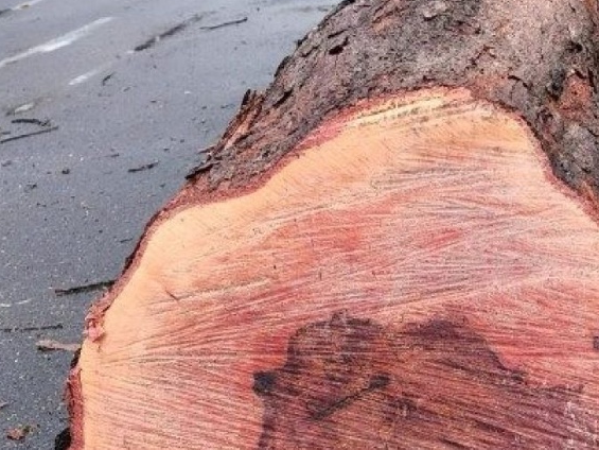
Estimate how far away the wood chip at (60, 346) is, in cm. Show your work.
Endpoints: (35, 345), (79, 346)
True size: about 12.1 cm
Size in the image = sqrt((79 - 35)^2 + (346 - 345)^2) = 44 px
Focal length: about 1010 px
Depth = focal length * true size / size in the image = 1010 * 12.1 / 44 = 277.8 cm
